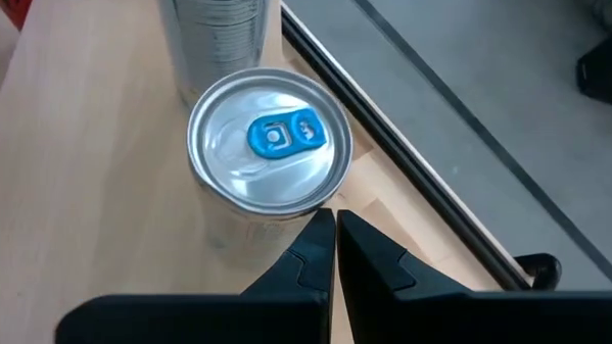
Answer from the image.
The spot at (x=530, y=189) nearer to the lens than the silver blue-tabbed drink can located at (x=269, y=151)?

No.

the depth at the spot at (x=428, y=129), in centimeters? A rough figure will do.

154 centimeters.

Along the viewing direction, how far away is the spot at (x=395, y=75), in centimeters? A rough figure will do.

163 centimeters.

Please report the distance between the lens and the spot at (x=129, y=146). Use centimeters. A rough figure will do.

23 centimeters.

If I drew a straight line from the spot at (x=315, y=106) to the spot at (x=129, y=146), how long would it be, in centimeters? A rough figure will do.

17 centimeters.

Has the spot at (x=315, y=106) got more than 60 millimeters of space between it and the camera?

Yes.

